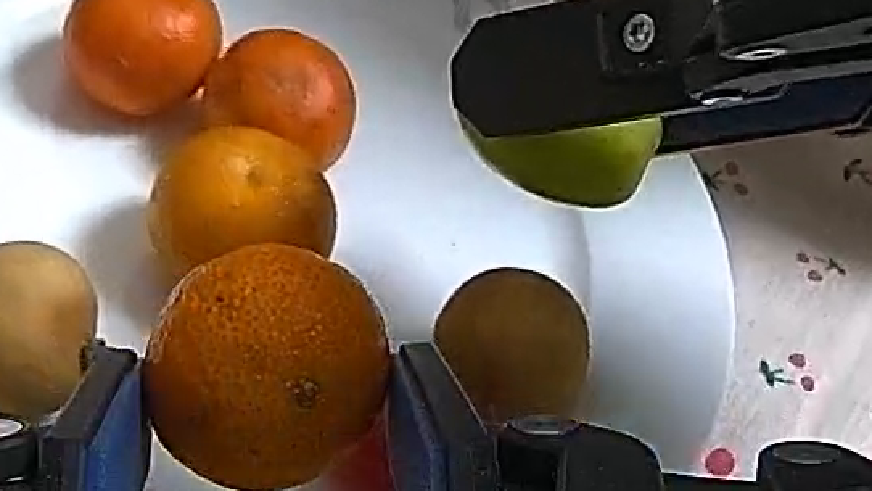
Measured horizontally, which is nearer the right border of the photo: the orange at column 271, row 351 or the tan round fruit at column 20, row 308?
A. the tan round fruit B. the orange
B.

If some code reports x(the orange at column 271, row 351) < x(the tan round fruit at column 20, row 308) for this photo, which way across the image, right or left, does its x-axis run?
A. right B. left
B.

